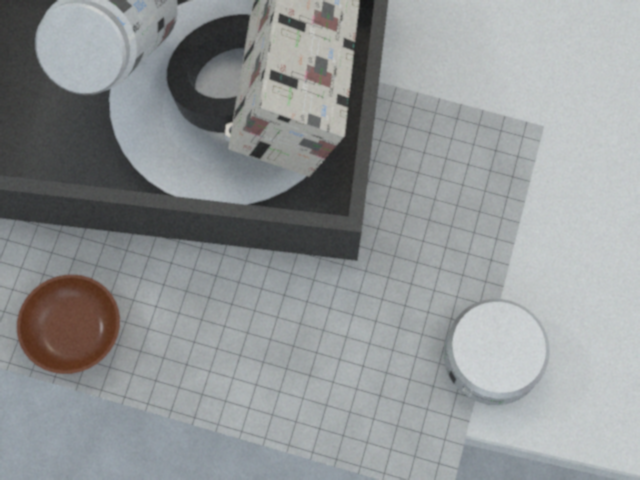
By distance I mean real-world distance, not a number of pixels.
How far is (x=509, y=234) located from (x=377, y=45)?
202mm

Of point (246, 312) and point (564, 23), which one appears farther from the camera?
point (564, 23)

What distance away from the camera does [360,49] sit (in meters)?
1.14

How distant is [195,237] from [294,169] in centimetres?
11.7

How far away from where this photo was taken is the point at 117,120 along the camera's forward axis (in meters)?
1.08

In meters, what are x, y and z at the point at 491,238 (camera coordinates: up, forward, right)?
(0.001, 1.080, 0.151)

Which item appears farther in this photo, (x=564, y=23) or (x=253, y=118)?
(x=564, y=23)

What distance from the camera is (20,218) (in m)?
1.07

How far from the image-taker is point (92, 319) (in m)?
1.04

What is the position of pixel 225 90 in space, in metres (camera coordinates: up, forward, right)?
(0.136, 1.115, -0.086)

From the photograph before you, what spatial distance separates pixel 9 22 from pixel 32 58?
0.145 feet

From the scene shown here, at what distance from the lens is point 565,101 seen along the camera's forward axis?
1126 millimetres

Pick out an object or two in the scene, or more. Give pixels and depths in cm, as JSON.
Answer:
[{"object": "bowl", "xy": [68, 324], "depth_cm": 104.4}]

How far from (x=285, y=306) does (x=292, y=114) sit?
0.19 meters

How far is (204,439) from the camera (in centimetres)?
180.8

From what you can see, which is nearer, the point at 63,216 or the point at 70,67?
the point at 70,67

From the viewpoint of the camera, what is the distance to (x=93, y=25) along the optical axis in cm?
94.5

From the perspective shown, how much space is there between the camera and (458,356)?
100.8cm
